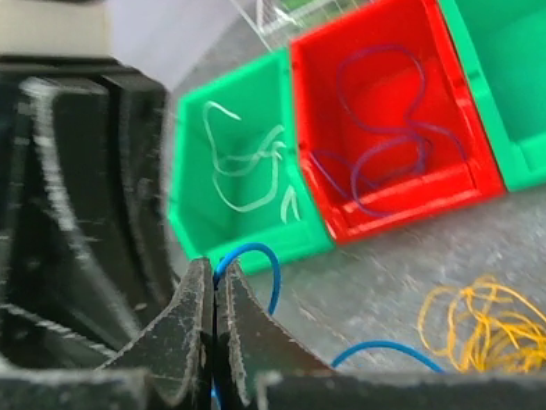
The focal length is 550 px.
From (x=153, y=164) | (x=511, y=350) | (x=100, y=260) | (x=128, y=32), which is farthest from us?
(x=128, y=32)

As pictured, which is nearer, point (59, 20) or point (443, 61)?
point (59, 20)

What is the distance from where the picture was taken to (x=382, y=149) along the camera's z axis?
45.7 centimetres

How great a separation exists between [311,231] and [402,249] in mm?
67

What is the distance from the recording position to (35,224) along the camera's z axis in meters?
0.160

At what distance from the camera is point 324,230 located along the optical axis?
402mm

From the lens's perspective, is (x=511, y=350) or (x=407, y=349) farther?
(x=407, y=349)

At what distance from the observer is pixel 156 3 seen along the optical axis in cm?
70.9

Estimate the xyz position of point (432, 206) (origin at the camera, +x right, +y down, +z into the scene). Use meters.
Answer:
(0.106, 0.001, 0.375)

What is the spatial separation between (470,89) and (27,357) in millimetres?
298

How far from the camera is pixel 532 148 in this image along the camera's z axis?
34.7 centimetres

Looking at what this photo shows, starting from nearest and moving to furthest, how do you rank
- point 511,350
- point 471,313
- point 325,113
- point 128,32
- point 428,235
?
point 511,350, point 471,313, point 428,235, point 325,113, point 128,32

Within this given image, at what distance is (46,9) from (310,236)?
28.1cm

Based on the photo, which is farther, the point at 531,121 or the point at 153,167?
the point at 531,121

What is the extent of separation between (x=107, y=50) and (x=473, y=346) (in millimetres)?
283

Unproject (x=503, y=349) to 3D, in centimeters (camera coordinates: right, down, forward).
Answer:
(13.8, 8.7, 33.8)

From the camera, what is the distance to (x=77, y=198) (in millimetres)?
150

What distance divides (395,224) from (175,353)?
0.319 metres

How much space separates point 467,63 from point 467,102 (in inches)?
1.20

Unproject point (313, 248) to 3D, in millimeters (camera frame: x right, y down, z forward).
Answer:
(29, 32, 408)

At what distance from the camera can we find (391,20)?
448mm

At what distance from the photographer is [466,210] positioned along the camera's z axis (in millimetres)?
397

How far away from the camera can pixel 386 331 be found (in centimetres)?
38.1
